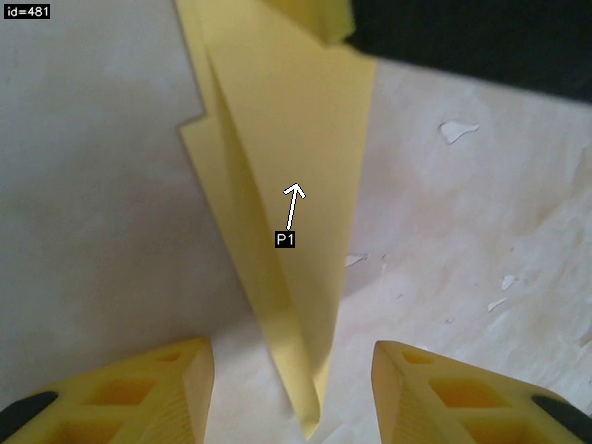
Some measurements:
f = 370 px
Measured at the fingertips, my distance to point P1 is 2 inches.
